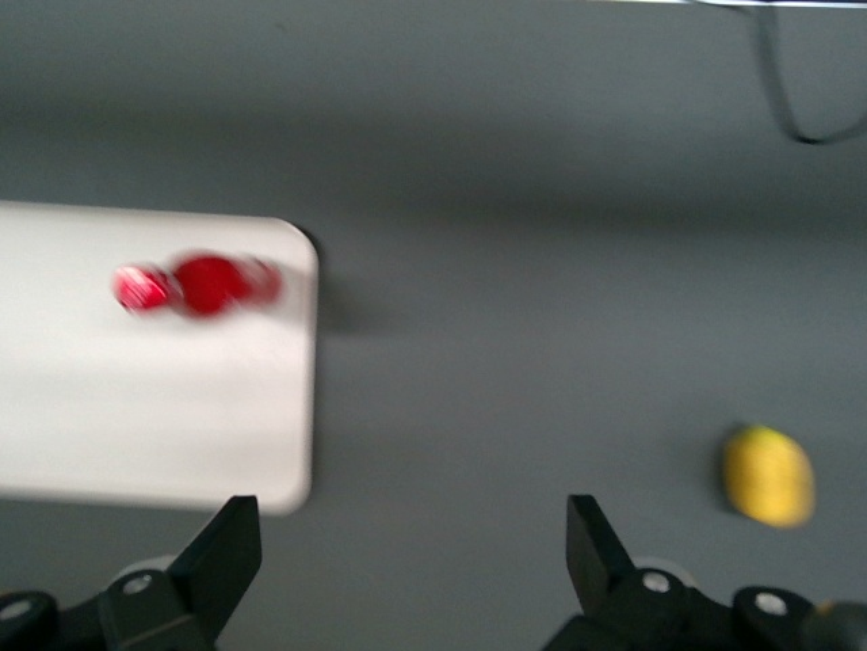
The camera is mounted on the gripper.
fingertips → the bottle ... 0.24 metres.
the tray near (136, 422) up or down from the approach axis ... Down.
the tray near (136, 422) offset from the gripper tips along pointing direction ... 0.32 metres.
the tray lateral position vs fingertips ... 0.28 metres to the left.
